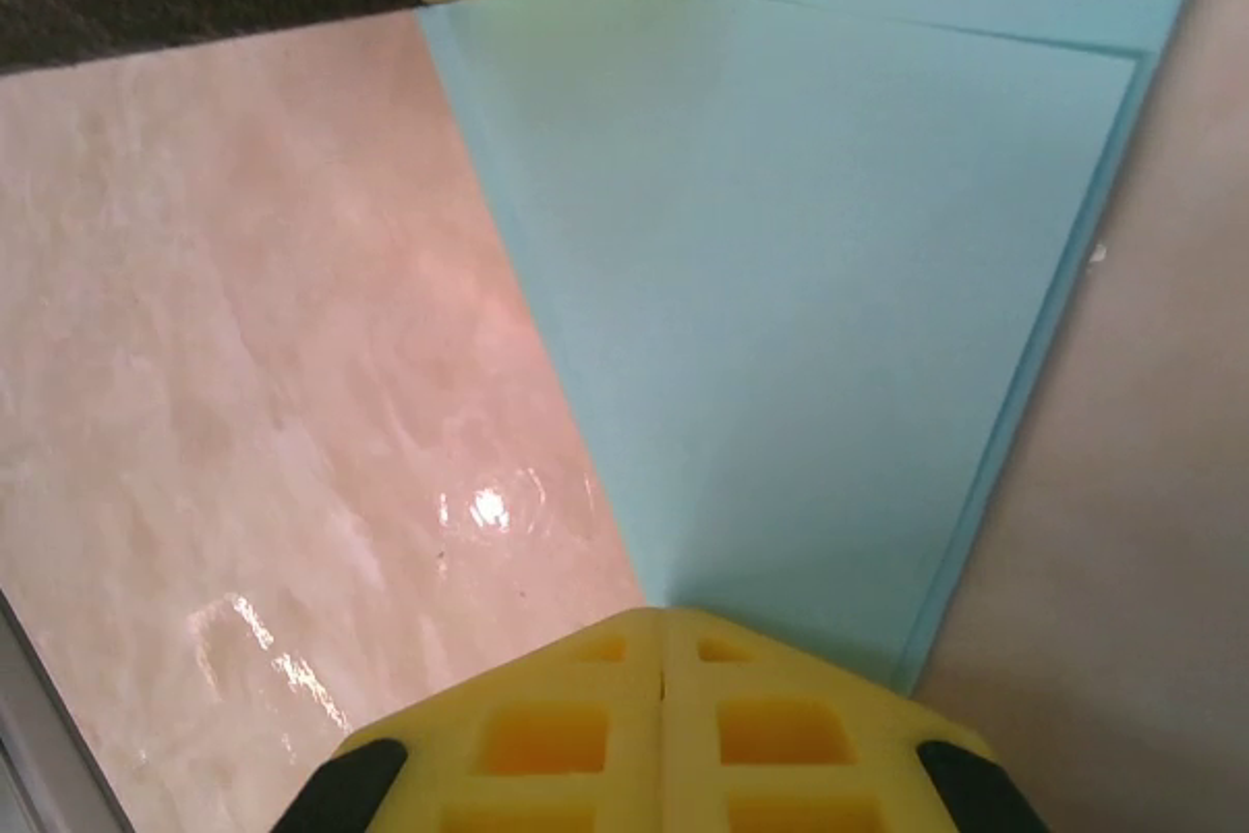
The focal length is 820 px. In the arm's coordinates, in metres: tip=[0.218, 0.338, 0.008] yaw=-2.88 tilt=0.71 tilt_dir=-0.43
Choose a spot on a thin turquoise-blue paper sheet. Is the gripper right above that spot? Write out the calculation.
Thin turquoise-blue paper sheet: at (798, 170)
Spot straight below the gripper: (676, 648)
Offset right in the image ≈ 0.016 m
Offset up in the image ≈ 0.054 m
Image right, in the arm's axes = (cos(yaw), sin(yaw)) = (cos(-2.88), sin(-2.88)) = (-0.966, -0.259)
Image up, in the arm's axes = (-sin(yaw), cos(yaw)) = (0.259, -0.966)
Move = offset right × image right + offset up × image up = 0.016 × (-0.966, -0.259) + 0.054 × (0.259, -0.966) = (-0.001, -0.056) m
Target = tip + move = (0.218, 0.338) + (-0.001, -0.056) = (0.217, 0.282) m
Distance to move = √((-0.001)² + (-0.056)²) = 0.056 m
Lined up (within 0.02 m)? 0.056 ≥ 0.02, so no
